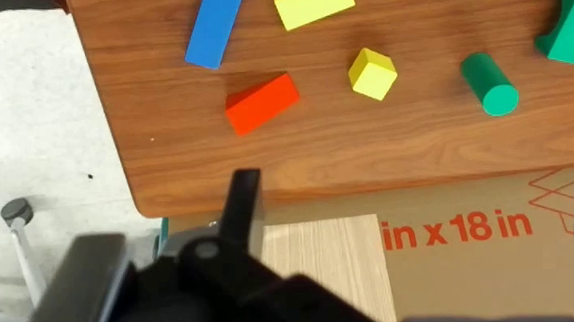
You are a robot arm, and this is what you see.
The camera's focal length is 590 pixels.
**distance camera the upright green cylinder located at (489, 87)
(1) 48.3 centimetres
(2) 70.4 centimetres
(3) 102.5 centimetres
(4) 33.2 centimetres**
1

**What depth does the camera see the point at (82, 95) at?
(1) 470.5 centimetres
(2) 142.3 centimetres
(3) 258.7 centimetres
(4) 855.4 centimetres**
2

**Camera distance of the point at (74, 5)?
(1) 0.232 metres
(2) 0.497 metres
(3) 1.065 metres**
2

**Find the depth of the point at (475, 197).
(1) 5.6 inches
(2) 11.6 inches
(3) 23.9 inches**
3

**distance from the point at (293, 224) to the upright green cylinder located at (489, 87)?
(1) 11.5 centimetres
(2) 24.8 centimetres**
2

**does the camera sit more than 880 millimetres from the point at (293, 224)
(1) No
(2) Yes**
1

